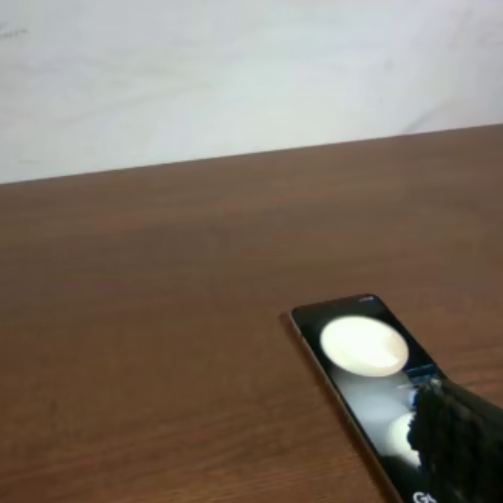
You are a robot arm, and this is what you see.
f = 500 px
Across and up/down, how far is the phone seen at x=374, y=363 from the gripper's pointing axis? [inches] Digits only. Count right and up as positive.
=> (4.6, -5.8)
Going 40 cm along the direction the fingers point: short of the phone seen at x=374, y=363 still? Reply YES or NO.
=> NO
